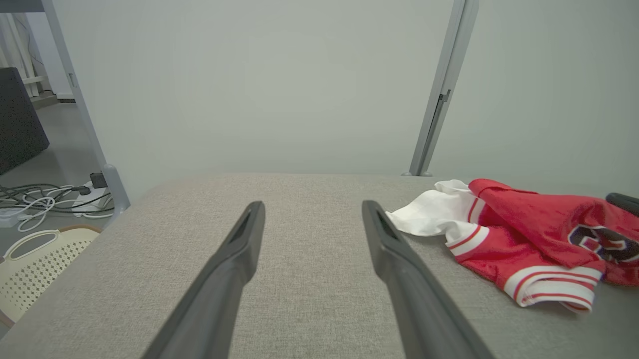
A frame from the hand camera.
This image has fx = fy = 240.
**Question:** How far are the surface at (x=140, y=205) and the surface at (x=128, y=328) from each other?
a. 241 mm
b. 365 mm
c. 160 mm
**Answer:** a.

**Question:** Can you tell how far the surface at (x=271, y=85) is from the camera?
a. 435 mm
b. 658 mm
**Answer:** b.

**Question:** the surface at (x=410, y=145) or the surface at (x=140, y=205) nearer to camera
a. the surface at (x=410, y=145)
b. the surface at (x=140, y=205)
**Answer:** b.

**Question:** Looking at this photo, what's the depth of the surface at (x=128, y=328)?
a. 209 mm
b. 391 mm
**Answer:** a.

